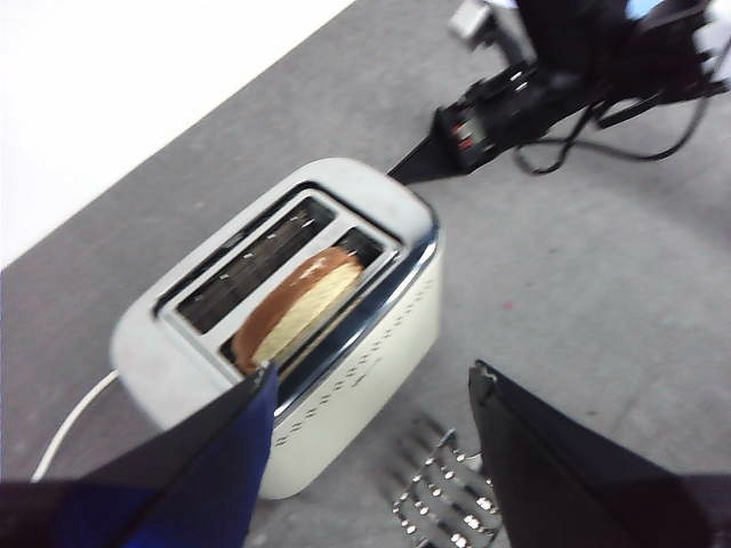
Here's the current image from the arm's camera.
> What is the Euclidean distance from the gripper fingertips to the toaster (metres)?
0.277m.
